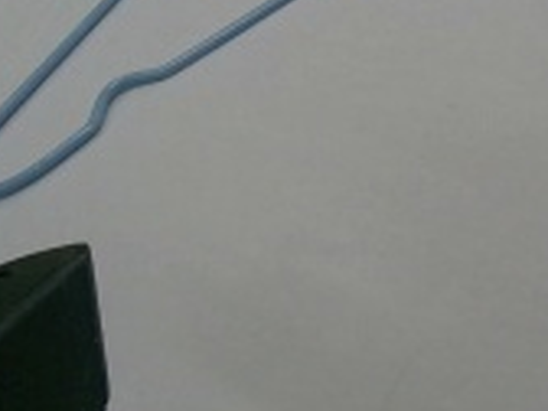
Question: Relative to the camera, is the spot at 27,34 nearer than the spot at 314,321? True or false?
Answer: false

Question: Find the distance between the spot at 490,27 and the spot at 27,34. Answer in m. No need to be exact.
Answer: 0.20

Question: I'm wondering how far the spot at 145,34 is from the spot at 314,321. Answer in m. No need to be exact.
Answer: 0.16

